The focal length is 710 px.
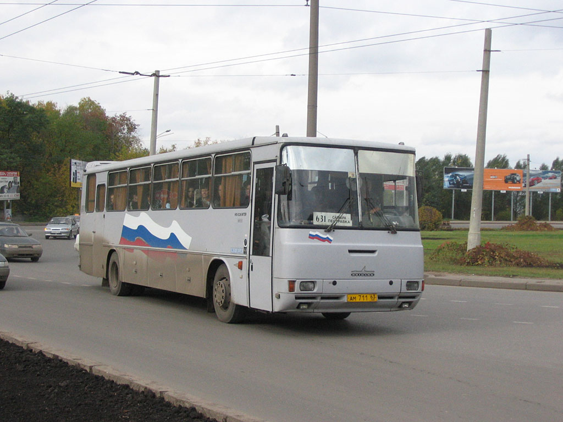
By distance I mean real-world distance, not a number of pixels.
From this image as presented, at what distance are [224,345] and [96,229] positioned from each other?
29.2ft

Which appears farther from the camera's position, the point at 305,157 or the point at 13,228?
the point at 13,228

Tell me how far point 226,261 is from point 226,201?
3.31 ft

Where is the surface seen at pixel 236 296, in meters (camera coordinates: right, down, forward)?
(-0.71, 1.36, 11.21)

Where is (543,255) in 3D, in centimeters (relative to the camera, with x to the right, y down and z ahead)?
(1003, 169, 2700)

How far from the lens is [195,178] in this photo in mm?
12820

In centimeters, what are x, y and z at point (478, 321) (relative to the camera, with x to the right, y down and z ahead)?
(342, 192, 1226)

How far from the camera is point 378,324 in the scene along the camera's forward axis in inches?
466

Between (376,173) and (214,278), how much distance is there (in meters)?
3.43

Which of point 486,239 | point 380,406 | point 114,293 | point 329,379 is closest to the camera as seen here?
point 380,406

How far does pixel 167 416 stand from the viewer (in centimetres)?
562

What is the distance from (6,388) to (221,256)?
554 cm

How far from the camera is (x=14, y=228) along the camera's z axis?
1160 inches

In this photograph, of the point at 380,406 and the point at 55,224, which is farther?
the point at 55,224

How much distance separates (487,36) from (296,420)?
18931 mm

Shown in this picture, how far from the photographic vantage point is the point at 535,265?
22.8 m

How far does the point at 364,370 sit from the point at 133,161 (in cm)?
910

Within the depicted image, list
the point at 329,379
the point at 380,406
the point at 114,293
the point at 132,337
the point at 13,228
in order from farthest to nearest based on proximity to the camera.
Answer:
the point at 13,228
the point at 114,293
the point at 132,337
the point at 329,379
the point at 380,406

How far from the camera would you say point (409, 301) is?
424 inches

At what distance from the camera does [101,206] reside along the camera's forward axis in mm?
17250

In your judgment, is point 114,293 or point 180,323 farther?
point 114,293

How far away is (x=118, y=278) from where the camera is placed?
16.2m

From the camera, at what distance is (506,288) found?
18.5 metres
